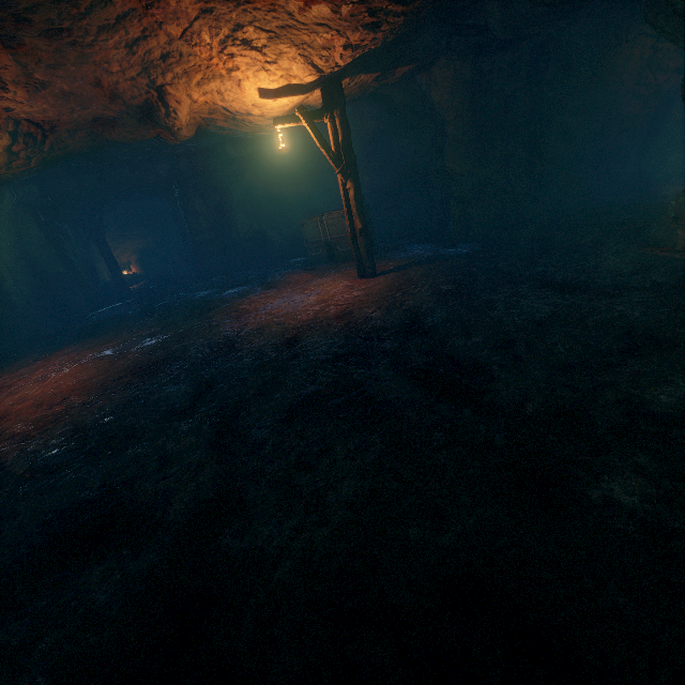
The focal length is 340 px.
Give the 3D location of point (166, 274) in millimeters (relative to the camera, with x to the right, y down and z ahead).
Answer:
(-11333, -4375, 22047)

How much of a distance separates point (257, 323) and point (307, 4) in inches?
218

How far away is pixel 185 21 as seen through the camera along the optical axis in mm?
5602

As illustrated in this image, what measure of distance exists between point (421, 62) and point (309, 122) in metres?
3.37

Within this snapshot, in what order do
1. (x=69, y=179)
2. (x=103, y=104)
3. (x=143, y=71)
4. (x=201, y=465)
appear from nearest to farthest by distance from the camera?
(x=201, y=465) < (x=143, y=71) < (x=103, y=104) < (x=69, y=179)

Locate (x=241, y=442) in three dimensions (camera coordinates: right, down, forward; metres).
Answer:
(-1.17, 1.15, 3.95)

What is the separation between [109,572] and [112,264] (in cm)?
1994

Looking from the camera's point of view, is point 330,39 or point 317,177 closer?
point 330,39

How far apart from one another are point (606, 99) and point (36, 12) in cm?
1453

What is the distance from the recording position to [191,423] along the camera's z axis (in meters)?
4.61

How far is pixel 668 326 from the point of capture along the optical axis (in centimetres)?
414

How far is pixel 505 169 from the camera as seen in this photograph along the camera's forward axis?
34.1ft

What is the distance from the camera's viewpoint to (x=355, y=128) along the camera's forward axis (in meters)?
13.4

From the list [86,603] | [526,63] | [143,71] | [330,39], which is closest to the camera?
[86,603]

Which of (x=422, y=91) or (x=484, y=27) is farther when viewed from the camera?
(x=422, y=91)

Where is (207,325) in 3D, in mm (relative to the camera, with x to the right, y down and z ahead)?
(-3298, -404, 8344)

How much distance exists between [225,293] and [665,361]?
11.3 meters

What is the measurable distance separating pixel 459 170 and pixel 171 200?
1423 centimetres

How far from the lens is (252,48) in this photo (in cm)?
634

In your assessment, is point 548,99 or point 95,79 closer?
point 95,79

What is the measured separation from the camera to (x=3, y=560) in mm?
3117

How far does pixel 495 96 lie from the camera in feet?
31.3

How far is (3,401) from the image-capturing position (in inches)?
274
